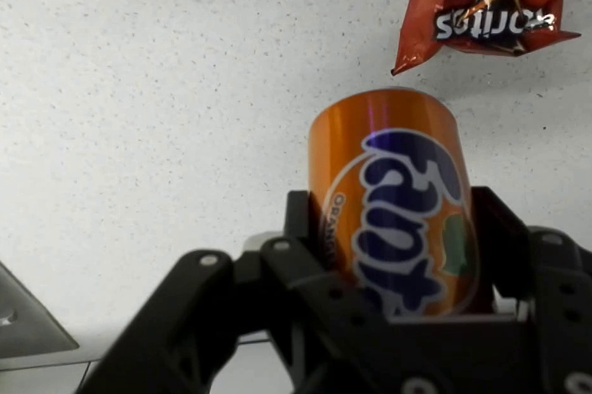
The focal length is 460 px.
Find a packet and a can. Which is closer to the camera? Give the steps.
Packet: at (489, 0), depth ≈ 29.5 cm
Can: at (391, 194), depth ≈ 13.5 cm
Depths: 13.5 < 29.5
Closer to the camera: can
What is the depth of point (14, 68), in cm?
39.7
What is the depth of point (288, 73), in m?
0.393
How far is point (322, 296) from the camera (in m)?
0.094
